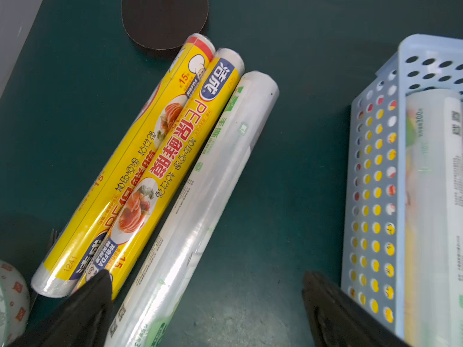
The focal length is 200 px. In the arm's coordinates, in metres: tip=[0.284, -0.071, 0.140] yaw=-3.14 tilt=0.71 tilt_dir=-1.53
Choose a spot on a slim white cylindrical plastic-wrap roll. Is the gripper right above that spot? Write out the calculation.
Slim white cylindrical plastic-wrap roll: at (141, 321)
Spot straight below the gripper: (214, 247)
Gap right in the picture ≈ -0.063 m
Gap up in the picture ≈ -0.052 m
Picture right, in the arm's axes = (cos(yaw), sin(yaw)) = (cos(-3.14), sin(-3.14)) = (-1.000, -0.002)
Picture up, in the arm's axes = (-sin(yaw), cos(yaw)) = (0.002, -1.000)
Move = gap right * picture right + gap up * picture up = -0.063 * (-1.000, -0.002) + (-0.052) * (0.002, -1.000) = (0.063, 0.052) m
Goal = tip + move = (0.284, -0.071) + (0.063, 0.052) = (0.347, -0.019) m
Distance to move = sqrt(0.063^2 + 0.052^2) = 0.082 m
Lined up (within 0.02 m)? 0.082 >= 0.02, so no
